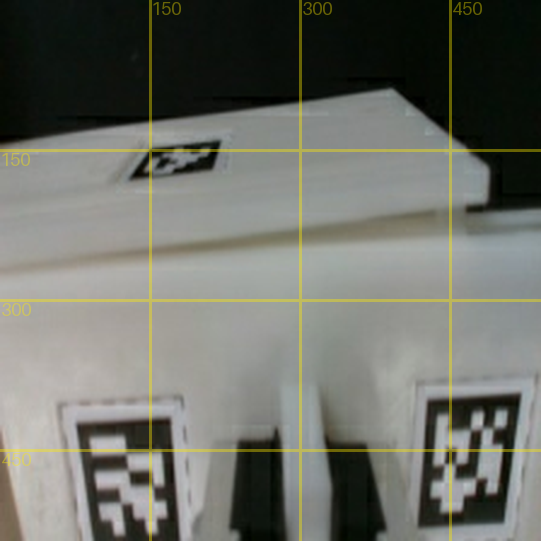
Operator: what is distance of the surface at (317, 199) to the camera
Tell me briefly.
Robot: Estimated at 71mm.
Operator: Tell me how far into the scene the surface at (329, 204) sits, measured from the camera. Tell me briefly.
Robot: Its depth is about 71mm.
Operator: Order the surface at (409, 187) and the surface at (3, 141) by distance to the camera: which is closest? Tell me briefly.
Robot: The surface at (409, 187) is the nearer one.
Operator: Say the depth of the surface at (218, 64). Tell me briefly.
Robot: Somewhere near 120mm.
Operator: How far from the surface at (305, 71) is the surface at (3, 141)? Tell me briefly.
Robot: Just about 99mm.
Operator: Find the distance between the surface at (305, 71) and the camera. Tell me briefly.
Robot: About 121mm.
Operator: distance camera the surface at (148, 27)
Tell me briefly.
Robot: It's roughly 117mm from the lens.
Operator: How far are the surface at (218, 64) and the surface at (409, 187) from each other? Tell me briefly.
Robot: 71mm or so.
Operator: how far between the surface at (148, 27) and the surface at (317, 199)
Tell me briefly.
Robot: That's roughly 74mm.
